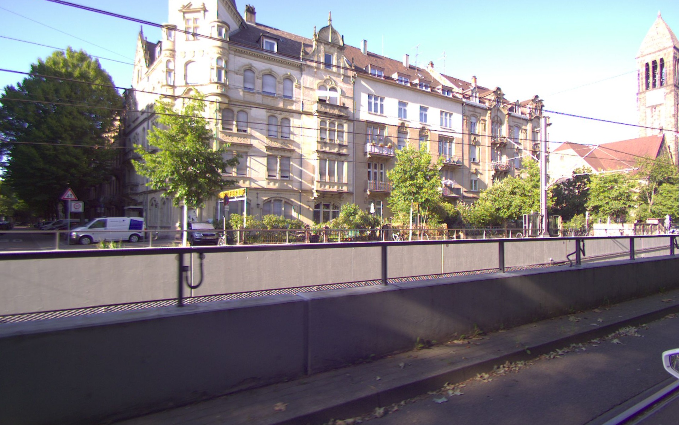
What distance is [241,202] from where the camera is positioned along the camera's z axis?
98.0ft

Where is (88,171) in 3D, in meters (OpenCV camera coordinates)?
(-26.26, -4.31, 36.05)

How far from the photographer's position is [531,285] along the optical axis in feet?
16.0

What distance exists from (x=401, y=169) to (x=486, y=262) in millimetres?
10875

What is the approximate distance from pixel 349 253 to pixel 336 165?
21.7 m

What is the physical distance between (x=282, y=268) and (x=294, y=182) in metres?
21.3

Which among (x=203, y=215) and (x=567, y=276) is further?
(x=203, y=215)

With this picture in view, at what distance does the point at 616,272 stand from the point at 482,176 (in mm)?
42126

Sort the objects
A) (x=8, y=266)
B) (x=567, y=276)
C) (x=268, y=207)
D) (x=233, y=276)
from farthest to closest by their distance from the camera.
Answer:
(x=268, y=207) > (x=233, y=276) > (x=8, y=266) > (x=567, y=276)

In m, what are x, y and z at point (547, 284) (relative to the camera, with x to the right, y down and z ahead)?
(2.96, 0.96, 5.03)

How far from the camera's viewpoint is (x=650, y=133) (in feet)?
254

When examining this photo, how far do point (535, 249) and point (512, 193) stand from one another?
19099 millimetres

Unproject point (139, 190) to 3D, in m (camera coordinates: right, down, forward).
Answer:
(-20.29, -2.35, 34.91)

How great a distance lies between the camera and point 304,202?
32385 millimetres

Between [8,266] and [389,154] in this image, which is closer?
[8,266]

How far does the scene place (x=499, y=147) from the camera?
1875 inches

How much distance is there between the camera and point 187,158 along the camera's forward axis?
17.7 m

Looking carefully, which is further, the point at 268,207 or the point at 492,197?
the point at 492,197

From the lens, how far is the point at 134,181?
37436 mm

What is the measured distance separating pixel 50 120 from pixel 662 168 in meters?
87.5

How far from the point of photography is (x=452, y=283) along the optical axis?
1535 cm

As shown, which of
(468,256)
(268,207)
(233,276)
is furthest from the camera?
(268,207)

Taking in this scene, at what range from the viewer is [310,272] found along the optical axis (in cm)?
1187
